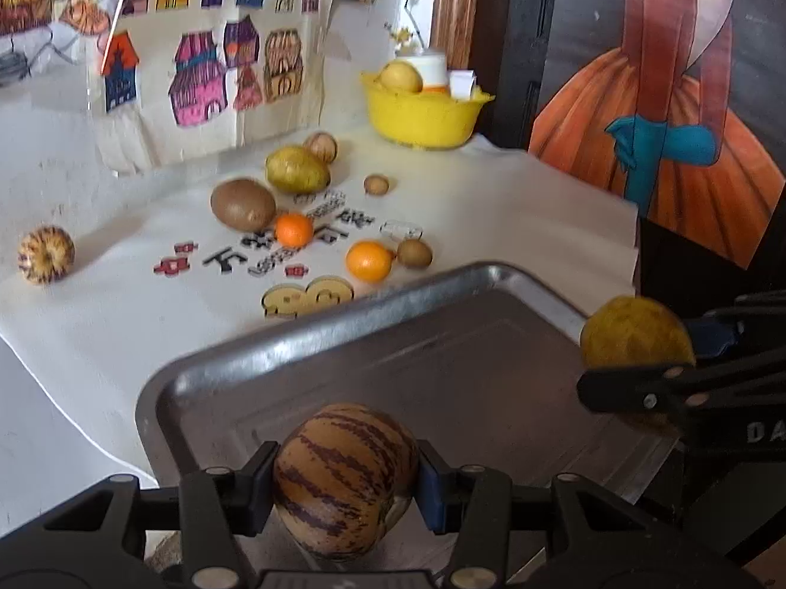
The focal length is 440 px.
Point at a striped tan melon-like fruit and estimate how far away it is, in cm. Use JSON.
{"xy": [345, 477], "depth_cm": 11.6}
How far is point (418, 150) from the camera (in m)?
0.63
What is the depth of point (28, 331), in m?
0.28
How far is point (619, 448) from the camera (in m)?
0.23
